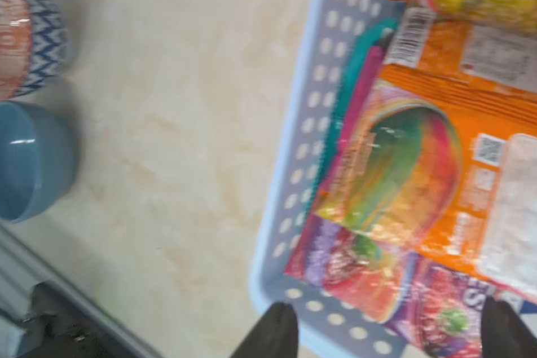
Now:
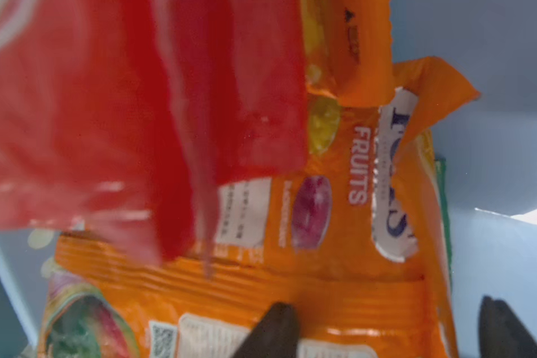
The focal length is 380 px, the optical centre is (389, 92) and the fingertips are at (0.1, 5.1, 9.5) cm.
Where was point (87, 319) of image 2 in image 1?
[416, 122]
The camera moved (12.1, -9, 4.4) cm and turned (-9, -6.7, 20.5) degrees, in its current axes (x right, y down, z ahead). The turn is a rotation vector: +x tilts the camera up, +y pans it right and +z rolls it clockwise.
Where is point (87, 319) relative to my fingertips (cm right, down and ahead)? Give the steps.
Match in image 1: (416, 122)
Lens distortion: small
Corrected for the turn = (416, 122) rotated by (9, 6.7, -20.5) degrees = (459, 44)
Disparity in x = 459 - 87 = 372 px
Pixels from centre = 459 - 389 = 70 px
Depth = (focal length · move right - pixels from centre · move ahead) / disparity = (380 · 12.1 - 70 · 4.4) / 372 = (4598 - 308) / 372 = 4290 / 372 = 11.5 cm
Right of the camera ≈ -9.2 cm
Down from the camera ≈ 6.4 cm
From the fingertips = (right, down, depth) - fingertips = (-9.2, 6.4, 11.5) - (0.1, 5.1, 9.5) = (-9.3, 1.3, 2.0) cm
Between the fingers? no
